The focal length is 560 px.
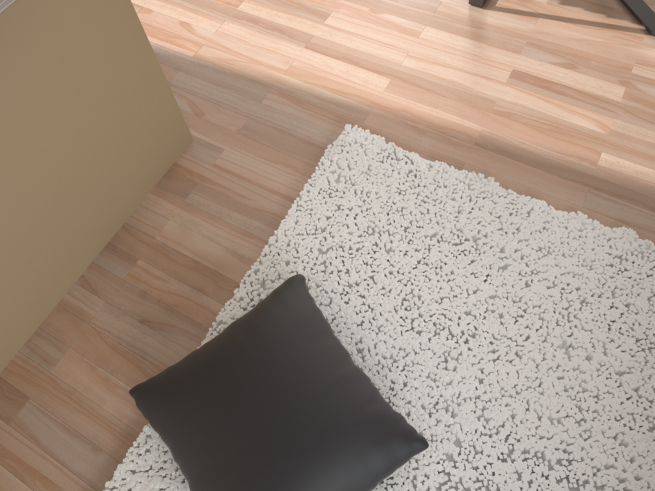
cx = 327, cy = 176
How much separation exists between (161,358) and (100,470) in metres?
0.33

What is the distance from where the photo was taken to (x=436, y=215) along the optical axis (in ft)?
6.19

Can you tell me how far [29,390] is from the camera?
1.70 metres

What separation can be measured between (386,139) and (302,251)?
56 centimetres

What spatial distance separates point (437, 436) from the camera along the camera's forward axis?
152cm

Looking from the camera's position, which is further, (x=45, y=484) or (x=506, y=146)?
(x=506, y=146)

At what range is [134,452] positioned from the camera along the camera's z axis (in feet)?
5.09

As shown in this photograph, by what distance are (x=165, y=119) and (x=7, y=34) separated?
2.27 ft

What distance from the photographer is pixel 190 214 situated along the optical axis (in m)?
2.00

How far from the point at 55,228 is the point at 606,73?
2066 mm

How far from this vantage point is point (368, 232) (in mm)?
1879

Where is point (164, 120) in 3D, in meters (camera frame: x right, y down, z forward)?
(-0.57, -0.20, 1.98)

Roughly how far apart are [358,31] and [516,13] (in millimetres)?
687

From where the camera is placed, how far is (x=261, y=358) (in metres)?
1.48

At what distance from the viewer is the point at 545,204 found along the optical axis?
190 cm

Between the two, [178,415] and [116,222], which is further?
[116,222]

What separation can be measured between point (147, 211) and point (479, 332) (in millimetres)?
1198

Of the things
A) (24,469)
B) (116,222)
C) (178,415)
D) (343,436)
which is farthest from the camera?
(116,222)

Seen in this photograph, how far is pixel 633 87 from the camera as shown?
217 centimetres

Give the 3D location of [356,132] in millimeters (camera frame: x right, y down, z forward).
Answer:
(109, -164, 2106)

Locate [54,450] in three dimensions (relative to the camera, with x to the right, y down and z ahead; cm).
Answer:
(-78, 78, 160)

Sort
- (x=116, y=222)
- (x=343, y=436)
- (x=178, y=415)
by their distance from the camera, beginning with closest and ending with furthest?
1. (x=343, y=436)
2. (x=178, y=415)
3. (x=116, y=222)

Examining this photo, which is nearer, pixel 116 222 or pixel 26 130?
pixel 26 130
